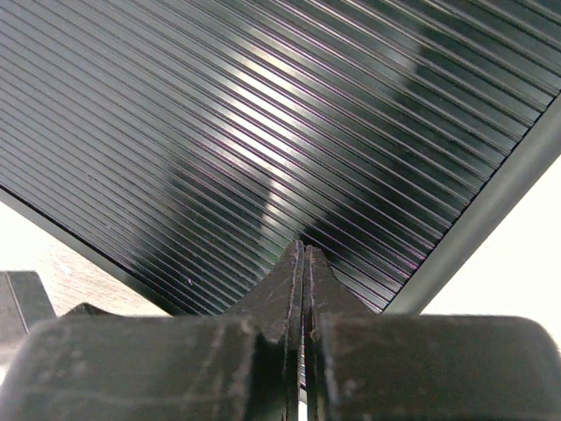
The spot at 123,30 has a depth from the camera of 19.0 centimeters.
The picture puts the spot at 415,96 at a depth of 14.8 centimeters.
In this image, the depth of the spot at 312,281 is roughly 10.2 centimeters.
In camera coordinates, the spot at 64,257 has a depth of 31.2 centimeters.
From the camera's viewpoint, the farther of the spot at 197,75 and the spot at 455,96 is the spot at 197,75.
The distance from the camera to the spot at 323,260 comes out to 12.4 centimeters.
